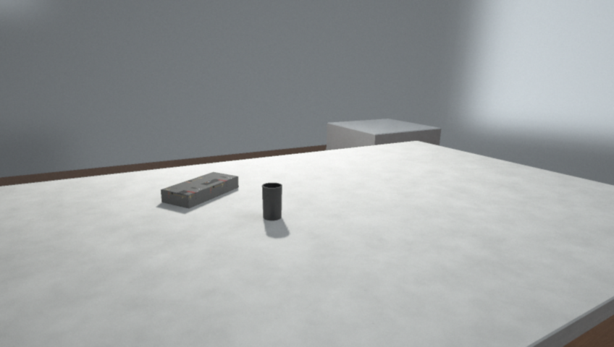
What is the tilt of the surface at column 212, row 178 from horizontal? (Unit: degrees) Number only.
0
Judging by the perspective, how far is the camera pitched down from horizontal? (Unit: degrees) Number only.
15
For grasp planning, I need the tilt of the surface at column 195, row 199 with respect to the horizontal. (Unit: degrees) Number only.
90
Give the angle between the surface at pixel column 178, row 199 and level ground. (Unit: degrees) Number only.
90
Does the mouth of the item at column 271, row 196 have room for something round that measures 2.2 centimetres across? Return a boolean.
true
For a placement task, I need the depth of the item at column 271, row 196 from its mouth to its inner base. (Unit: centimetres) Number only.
5.7
